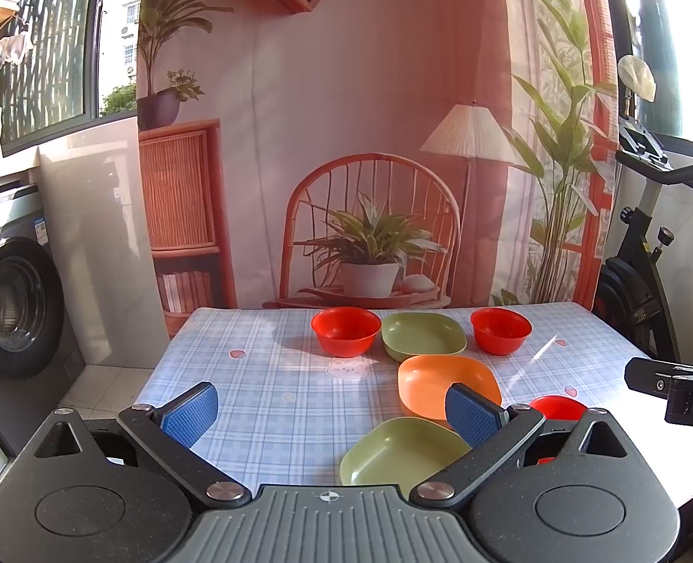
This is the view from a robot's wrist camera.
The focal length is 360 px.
> quick check: pixel <324, 242> or the table near <250, 359> closer to cam?
The table near <250, 359>
> depth of the green plate near <422, 335>
No need to be exact. Write numbers in words.
Six hundred thirty-five millimetres
> Would you say pixel <457, 472> is behind pixel <188, 328>, depth-wise, from the camera's view?
No
> Is pixel <407, 365> or pixel <362, 240> the nearer one?
Pixel <407, 365>
> From this vantage point, how far off is pixel <179, 185>? No need to be exact. Write numbers in words.
Seven hundred five millimetres
